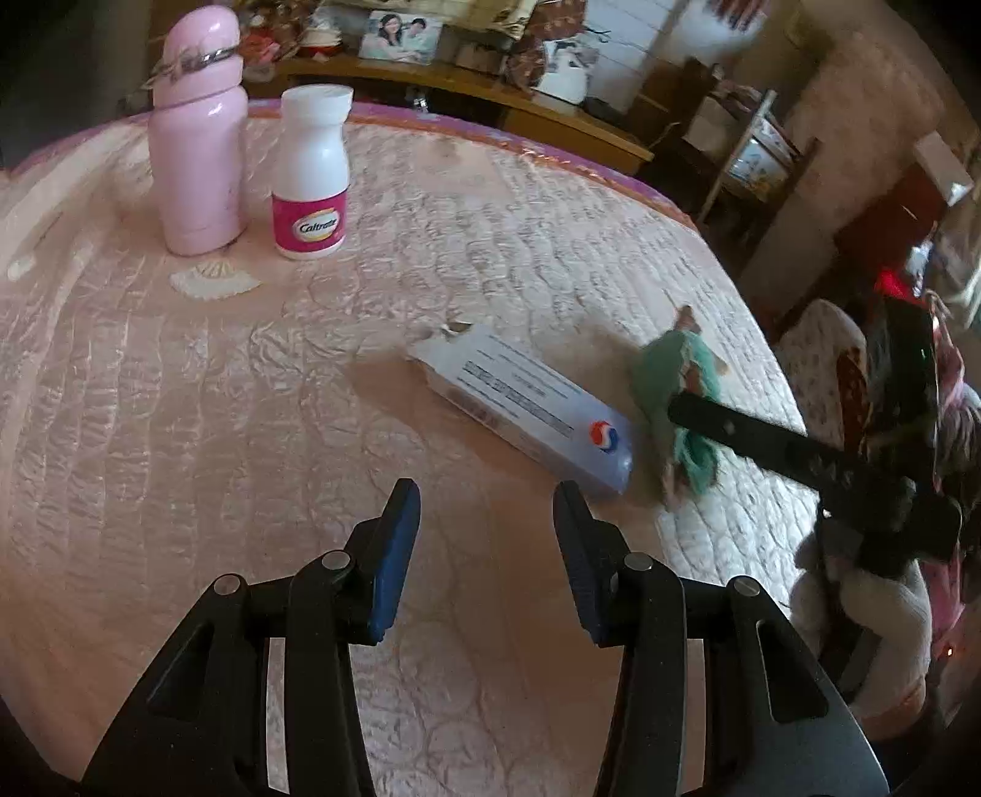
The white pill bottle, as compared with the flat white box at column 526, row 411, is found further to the left in the image.
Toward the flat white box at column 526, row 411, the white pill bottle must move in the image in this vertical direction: down.
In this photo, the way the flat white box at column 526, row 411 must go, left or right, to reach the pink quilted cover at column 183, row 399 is left.
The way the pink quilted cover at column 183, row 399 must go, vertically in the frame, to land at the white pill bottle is up.
